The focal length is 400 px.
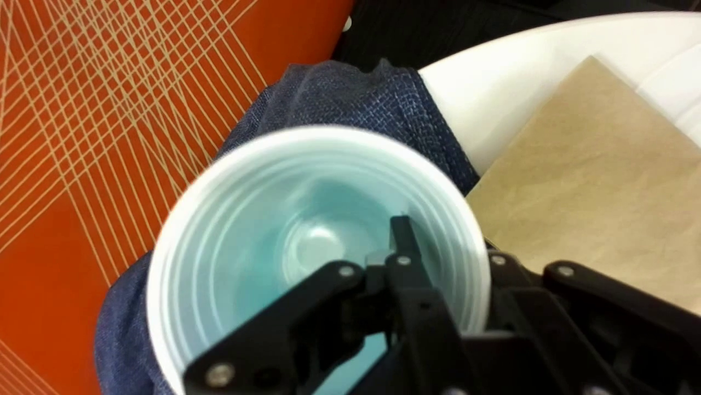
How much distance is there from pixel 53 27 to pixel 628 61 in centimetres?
56.7

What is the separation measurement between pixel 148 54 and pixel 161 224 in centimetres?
20.6

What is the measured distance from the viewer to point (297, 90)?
289mm

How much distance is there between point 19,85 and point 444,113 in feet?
1.728

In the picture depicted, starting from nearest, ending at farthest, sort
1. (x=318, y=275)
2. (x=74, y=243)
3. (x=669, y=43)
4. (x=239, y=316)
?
(x=318, y=275)
(x=239, y=316)
(x=669, y=43)
(x=74, y=243)

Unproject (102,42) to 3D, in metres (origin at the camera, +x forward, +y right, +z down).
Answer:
(0.468, -0.293, -0.181)

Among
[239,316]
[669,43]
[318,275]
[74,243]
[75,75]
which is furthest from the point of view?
[74,243]

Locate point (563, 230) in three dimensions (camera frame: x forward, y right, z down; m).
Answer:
(0.220, 0.115, 0.018)

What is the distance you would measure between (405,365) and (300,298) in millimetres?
35

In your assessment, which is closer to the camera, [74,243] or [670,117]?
[670,117]

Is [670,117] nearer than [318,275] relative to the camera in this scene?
No

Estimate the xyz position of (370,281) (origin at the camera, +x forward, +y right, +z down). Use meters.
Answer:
(0.124, 0.005, 0.026)

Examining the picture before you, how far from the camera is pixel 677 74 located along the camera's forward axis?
207mm

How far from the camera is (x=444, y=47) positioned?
2.847ft

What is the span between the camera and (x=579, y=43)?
8.12 inches

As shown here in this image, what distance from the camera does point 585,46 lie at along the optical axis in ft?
0.677

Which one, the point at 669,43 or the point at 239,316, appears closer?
the point at 239,316

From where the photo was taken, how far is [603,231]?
22.1cm

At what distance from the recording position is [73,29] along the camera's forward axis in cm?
46.5

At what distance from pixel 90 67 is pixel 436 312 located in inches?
21.04

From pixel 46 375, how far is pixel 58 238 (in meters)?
0.214

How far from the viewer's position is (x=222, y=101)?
0.480 metres

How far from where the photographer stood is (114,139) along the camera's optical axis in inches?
19.33
